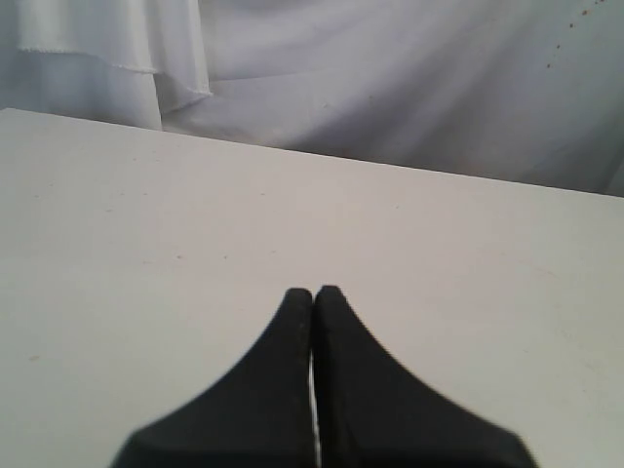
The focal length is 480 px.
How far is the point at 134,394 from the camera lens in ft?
1.052

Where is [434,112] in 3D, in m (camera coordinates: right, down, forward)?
(0.213, -0.171, 0.826)

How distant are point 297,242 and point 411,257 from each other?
11.8 centimetres

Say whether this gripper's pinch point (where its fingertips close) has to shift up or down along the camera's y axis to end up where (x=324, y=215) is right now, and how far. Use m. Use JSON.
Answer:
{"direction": "up", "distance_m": 0.028}

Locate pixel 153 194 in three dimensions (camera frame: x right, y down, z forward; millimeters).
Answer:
(-180, -21, 553)

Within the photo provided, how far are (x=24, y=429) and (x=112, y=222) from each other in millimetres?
236

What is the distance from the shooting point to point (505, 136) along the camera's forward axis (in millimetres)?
844

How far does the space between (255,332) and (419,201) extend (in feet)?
1.014

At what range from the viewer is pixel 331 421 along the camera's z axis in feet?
0.265

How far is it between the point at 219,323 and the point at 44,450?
0.141 metres

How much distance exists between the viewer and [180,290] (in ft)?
1.360

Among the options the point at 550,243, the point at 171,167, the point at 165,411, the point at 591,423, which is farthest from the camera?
the point at 171,167

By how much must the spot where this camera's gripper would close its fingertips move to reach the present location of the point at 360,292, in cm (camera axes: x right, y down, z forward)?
(4.4, 4.1, 31.5)

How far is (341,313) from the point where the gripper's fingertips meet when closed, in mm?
21

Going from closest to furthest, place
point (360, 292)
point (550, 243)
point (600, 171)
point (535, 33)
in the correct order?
point (360, 292), point (550, 243), point (535, 33), point (600, 171)

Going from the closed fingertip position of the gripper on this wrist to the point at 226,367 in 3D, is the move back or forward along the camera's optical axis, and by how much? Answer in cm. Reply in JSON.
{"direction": "forward", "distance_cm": 22.7}

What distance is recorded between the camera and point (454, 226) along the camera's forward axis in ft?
1.829

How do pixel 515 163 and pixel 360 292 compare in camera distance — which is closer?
pixel 360 292

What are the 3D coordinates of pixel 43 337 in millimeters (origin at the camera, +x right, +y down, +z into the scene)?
(-195, 92, 354)

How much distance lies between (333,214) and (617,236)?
1.112ft

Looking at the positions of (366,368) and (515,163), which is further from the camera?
(515,163)

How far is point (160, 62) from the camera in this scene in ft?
2.641

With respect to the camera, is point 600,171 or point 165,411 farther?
point 600,171

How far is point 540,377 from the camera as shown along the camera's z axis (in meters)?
0.369

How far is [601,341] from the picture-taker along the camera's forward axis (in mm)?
411

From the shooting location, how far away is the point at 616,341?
16.27 inches

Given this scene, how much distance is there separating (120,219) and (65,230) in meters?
0.051
